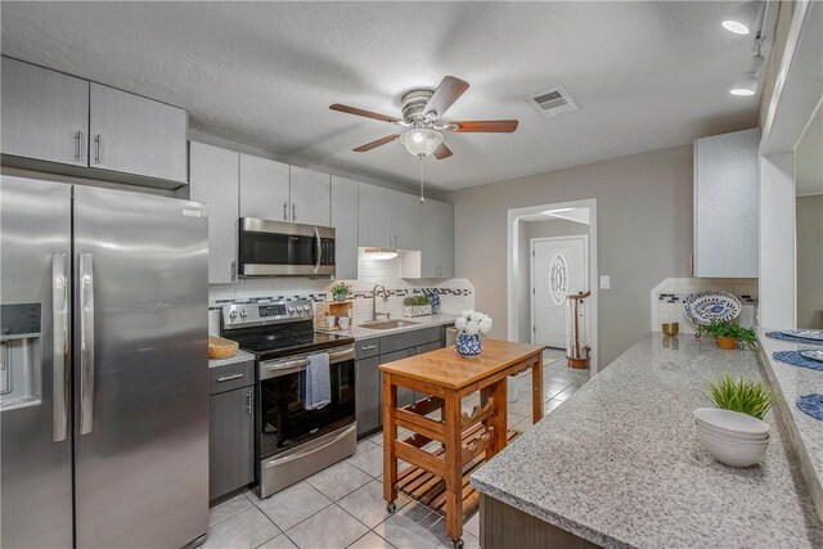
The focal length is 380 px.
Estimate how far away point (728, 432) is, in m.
0.978
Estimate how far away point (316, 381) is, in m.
2.572
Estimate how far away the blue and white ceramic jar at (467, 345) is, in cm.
236.9
